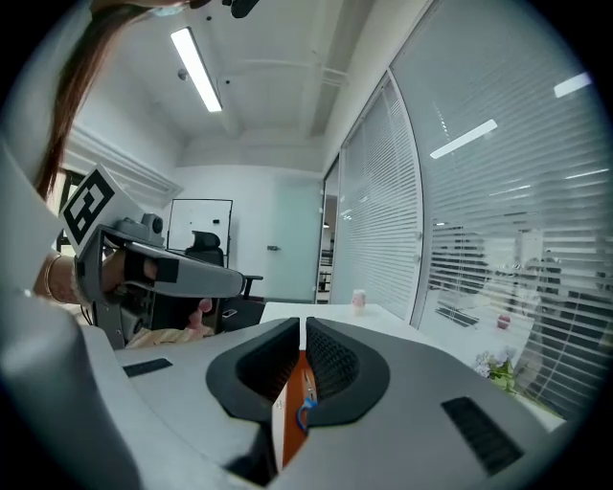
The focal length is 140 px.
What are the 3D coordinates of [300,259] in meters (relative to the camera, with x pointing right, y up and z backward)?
(-0.092, -0.251, -2.397)

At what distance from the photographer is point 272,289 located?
2.363 meters

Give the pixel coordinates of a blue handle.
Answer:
(305, 414)

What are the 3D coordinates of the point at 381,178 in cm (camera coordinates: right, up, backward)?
(48.3, 42.3, -81.7)

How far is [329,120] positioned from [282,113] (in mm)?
845

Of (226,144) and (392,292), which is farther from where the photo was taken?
(226,144)

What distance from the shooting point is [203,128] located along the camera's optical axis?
81.57 inches

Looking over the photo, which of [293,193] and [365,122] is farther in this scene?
[293,193]

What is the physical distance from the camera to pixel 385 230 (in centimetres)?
76.8

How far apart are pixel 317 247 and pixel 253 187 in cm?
152.7

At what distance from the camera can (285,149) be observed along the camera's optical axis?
240.8 cm

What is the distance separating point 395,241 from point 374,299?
36.4 cm

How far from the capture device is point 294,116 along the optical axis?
2114 millimetres

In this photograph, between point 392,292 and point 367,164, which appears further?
point 367,164

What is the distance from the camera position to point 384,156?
77.6 centimetres

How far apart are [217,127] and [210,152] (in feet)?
1.740

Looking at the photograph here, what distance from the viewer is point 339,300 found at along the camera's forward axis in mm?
1298

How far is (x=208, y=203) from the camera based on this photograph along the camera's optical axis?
6.566ft
